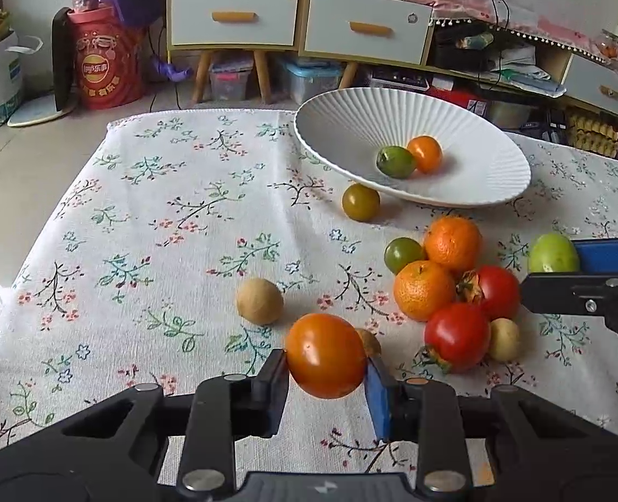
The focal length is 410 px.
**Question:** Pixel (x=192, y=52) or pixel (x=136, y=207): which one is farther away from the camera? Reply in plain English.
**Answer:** It's pixel (x=192, y=52).

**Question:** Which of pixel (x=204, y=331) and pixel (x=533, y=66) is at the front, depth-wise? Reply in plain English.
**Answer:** The closer one is pixel (x=204, y=331).

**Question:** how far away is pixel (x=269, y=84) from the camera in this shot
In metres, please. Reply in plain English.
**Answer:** Estimated at 1.197 meters.

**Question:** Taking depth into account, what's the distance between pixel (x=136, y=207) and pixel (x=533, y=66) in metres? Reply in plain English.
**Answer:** Around 1.369 meters.

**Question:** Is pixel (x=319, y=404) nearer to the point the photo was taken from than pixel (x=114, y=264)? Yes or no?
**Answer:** yes

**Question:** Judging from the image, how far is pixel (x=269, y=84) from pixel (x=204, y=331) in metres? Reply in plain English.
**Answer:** It comes to 1.132 meters.

